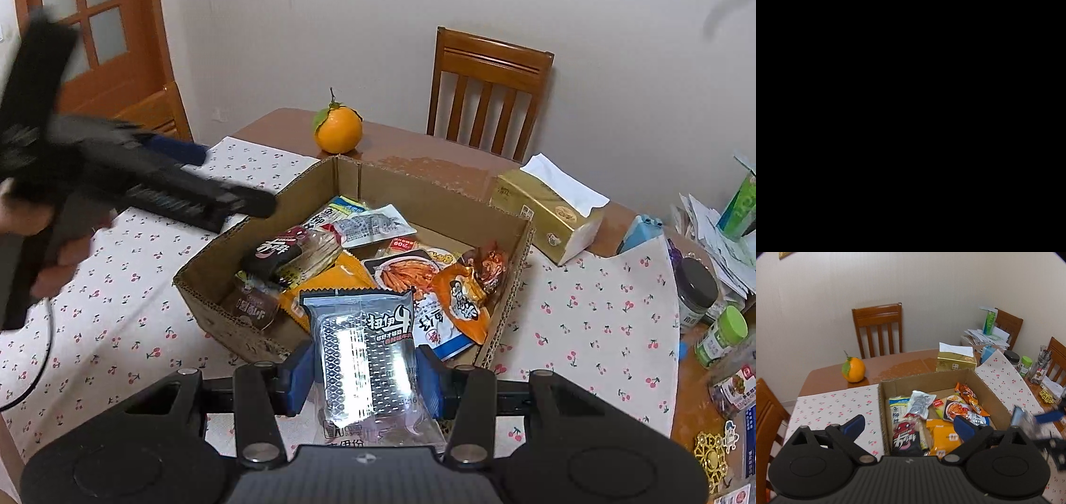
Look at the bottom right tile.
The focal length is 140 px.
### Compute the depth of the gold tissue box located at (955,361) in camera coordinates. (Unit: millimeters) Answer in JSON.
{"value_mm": 442}

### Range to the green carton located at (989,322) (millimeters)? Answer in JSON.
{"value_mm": 1012}

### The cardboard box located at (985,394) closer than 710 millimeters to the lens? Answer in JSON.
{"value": true}

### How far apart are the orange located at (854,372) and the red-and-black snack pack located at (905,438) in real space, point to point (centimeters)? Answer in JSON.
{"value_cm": 27.3}

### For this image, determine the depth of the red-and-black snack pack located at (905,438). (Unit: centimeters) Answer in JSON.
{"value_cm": 24.1}

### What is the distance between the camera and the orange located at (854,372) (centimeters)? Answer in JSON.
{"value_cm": 41.9}

